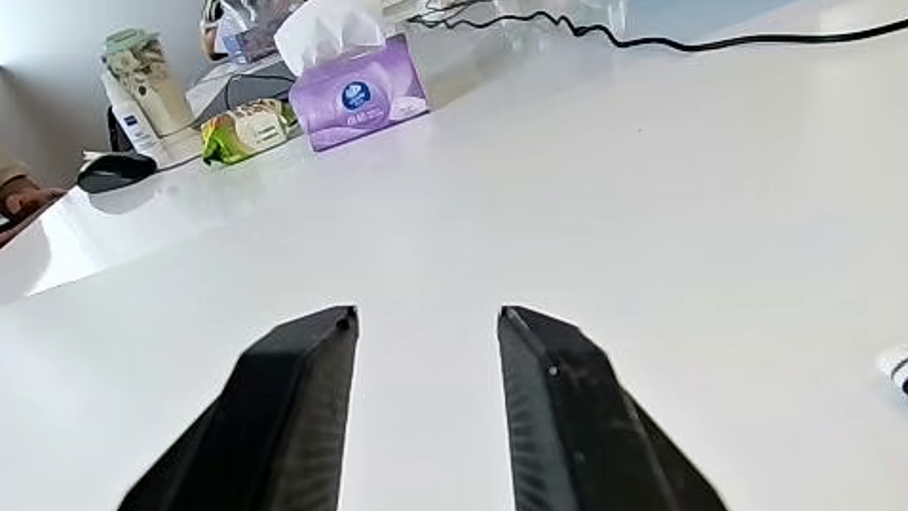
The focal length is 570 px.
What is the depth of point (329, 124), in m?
0.58
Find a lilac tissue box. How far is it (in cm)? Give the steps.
Location: (361, 94)
Edge pixels: (296, 117), (415, 72)
Apparent size = √((415 - 296)² + (117 - 72)²) = 127 px
Actual size ≈ 13.1 cm
Depth = focal length × actual size / apparent size = 570 × 13.1 / 127 = 58.8 cm
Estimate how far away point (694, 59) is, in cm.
47.9
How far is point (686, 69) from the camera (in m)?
0.47
